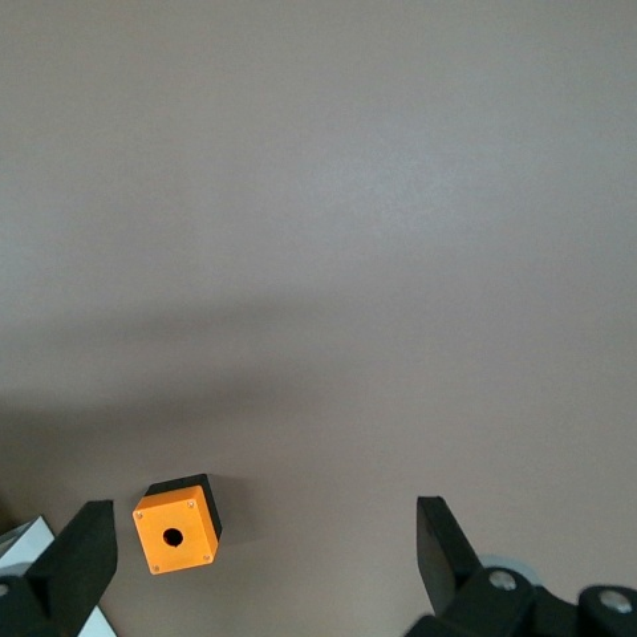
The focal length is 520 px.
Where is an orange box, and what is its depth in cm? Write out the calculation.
Location: (178, 523)
Endpoints: (168, 482), (187, 566)
Apparent span = sqrt((187 - 168)**2 + (566 - 482)**2) = 86 px
Real span ~ 9.4 cm
Depth = focal length * real span / apparent span = 520 * 9.4 / 86 = 56.8 cm
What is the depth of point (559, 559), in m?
0.61
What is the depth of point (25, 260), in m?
0.57
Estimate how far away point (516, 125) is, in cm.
53.1
